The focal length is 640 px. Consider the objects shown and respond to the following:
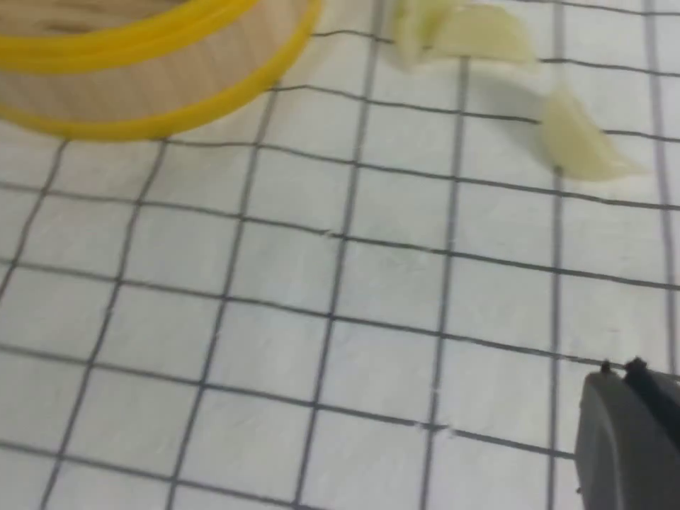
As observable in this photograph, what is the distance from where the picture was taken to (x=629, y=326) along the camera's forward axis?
0.894 ft

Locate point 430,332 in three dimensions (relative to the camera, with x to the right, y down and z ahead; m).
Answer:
(0.039, 0.034, 0.276)

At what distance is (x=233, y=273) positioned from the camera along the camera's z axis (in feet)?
0.958

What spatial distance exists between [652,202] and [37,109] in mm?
292

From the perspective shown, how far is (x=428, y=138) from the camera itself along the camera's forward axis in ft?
1.049

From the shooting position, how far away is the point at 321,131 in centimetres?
32.4

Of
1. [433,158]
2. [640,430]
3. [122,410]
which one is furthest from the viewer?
[433,158]

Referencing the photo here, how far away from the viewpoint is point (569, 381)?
264 millimetres

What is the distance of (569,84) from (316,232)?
15.5cm

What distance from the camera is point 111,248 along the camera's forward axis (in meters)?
0.299

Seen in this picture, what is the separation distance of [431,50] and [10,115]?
21.5 centimetres

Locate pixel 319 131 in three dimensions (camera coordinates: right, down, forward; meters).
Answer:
(-0.010, -0.062, 0.324)

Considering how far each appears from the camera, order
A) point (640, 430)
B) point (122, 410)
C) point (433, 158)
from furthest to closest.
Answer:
point (433, 158) → point (122, 410) → point (640, 430)

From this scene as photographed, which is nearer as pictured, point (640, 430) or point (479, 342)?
point (640, 430)

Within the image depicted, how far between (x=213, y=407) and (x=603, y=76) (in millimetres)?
254

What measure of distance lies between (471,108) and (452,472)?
17.9 centimetres

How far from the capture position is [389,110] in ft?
1.076

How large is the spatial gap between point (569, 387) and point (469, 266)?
0.217 ft

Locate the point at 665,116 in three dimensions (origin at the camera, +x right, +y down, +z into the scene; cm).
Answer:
(16.3, -6.9, 32.0)

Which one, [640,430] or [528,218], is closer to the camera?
[640,430]

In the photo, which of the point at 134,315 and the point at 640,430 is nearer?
the point at 640,430

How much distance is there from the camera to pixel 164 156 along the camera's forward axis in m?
0.321

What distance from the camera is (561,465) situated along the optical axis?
9.87 inches
